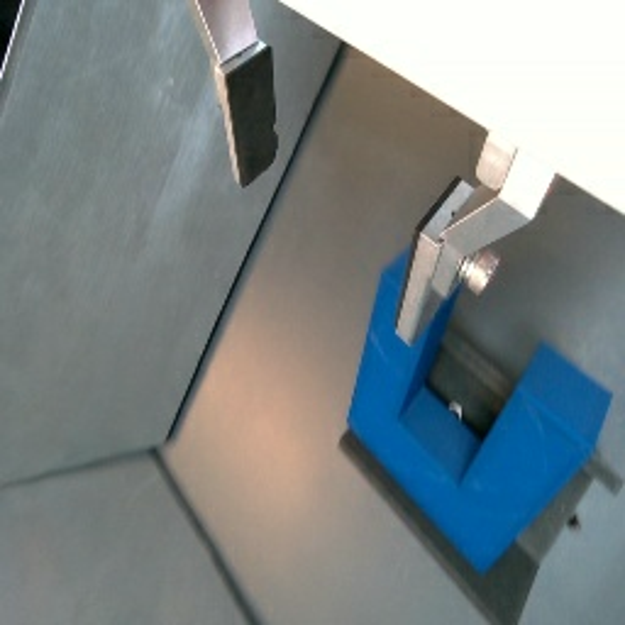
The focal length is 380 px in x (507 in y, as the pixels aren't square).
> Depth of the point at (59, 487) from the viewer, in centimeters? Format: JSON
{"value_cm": 35.4}
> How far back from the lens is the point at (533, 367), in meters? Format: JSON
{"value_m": 0.160}
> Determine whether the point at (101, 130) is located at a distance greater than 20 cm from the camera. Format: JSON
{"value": true}
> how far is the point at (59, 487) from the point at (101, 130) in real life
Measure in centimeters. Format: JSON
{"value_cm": 24.8}
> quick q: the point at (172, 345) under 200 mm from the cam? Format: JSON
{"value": false}
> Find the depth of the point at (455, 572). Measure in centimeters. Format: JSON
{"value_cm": 21.0}
